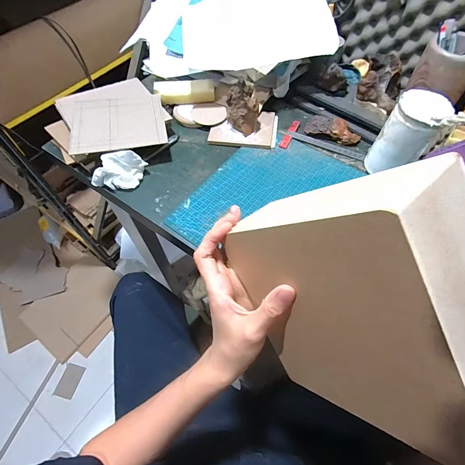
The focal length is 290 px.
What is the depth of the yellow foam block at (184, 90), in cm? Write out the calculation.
Opposite edges: (154, 92), (215, 90)
Physical size: about 12.8 cm
Size in the image = sqrt((215 - 154)^2 + (92 - 90)^2) = 61 px
Depth = focal length * physical size / size in the image = 290 * 12.8 / 61 = 60.9 cm
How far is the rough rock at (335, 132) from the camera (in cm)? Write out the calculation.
Opposite edges: (305, 122), (360, 137)
Physical size: about 11.2 cm
Size in the image = sqrt((360 - 305)^2 + (137 - 122)^2) = 57 px
Depth = focal length * physical size / size in the image = 290 * 11.2 / 57 = 57.0 cm
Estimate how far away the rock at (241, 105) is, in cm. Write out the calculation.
Opposite edges: (242, 80), (245, 137)
Physical size: about 10.6 cm
Size in the image = sqrt((245 - 242)^2 + (137 - 80)^2) = 57 px
Depth = focal length * physical size / size in the image = 290 * 10.6 / 57 = 53.9 cm
